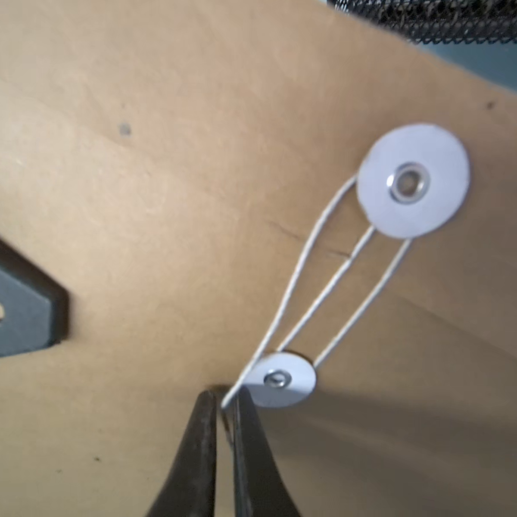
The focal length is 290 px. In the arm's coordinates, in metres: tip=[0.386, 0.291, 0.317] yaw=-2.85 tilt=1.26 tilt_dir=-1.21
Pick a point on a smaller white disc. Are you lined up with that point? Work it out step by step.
Smaller white disc: at (283, 379)
Going straight down, the gripper lands at: (224, 415)
Error right in the image ~ 0.021 m
Error up in the image ~ 0.004 m
Image right, in the arm's axes = (cos(yaw), sin(yaw)) = (cos(-2.85), sin(-2.85)) = (-0.958, -0.287)
Image up, in the arm's axes = (-sin(yaw), cos(yaw)) = (0.287, -0.958)
Move = error right * image right + error up * image up = 0.021 * (-0.958, -0.287) + 0.004 * (0.287, -0.958) = (-0.019, -0.010) m
New position = tip + move = (0.386, 0.291) + (-0.019, -0.010) = (0.367, 0.281) m
Distance to move = sqrt((-0.019)**2 + (-0.010)**2) = 0.021 m
Lined up (within 0.02 m)? 0.021 >= 0.02, so no
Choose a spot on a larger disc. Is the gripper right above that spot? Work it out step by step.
Larger disc: at (413, 181)
Going straight down, the gripper lands at: (224, 415)
Error right in the image ~ 0.056 m
Error up in the image ~ 0.025 m
Image right, in the arm's axes = (cos(yaw), sin(yaw)) = (cos(-2.85), sin(-2.85)) = (-0.958, -0.287)
Image up, in the arm's axes = (-sin(yaw), cos(yaw)) = (0.287, -0.958)
Move = error right * image right + error up * image up = 0.056 * (-0.958, -0.287) + 0.025 * (0.287, -0.958) = (-0.046, -0.040) m
New position = tip + move = (0.386, 0.291) + (-0.046, -0.040) = (0.340, 0.251) m
Distance to move = sqrt((-0.046)**2 + (-0.040)**2) = 0.061 m
Lined up (within 0.02 m)? 0.061 >= 0.02, so no
